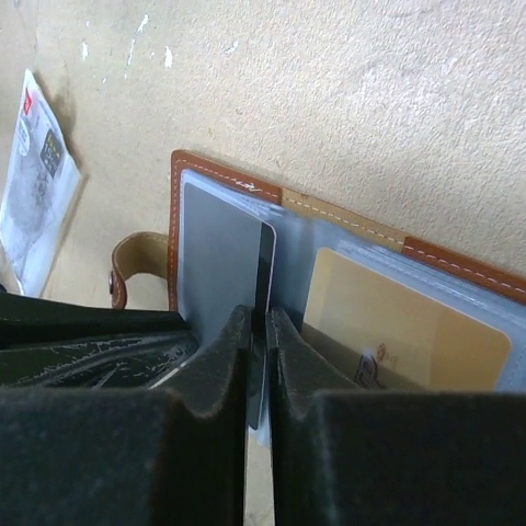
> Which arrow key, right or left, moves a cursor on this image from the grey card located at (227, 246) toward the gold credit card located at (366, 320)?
right
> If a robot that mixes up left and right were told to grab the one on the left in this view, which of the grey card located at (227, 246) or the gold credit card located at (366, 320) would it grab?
the gold credit card
